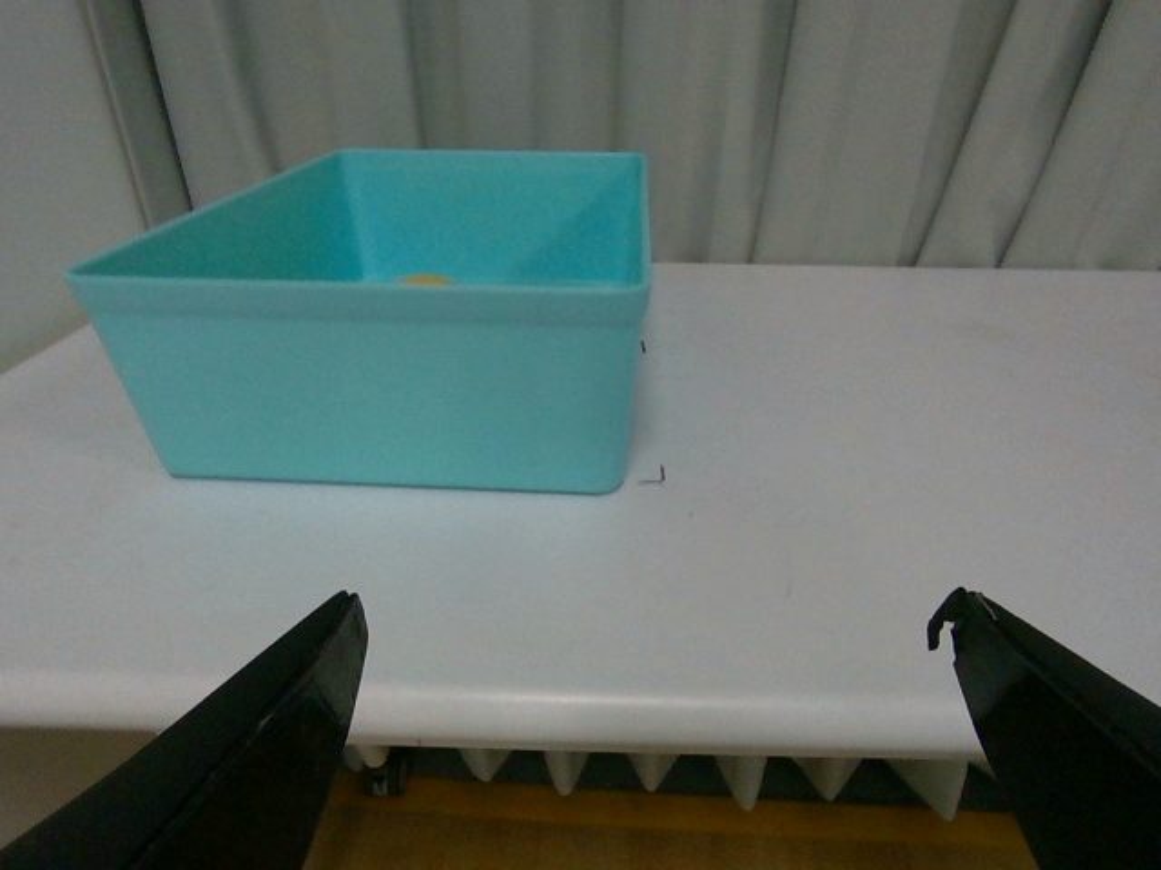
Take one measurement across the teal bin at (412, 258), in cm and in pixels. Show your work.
Actual size ≈ 24.3 cm
Edge pixels: (88, 311), (640, 324)
Apparent size = √((640 - 88)² + (324 - 311)²) = 552 px
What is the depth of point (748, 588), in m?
0.311
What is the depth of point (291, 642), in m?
0.084
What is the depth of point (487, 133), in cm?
62.2
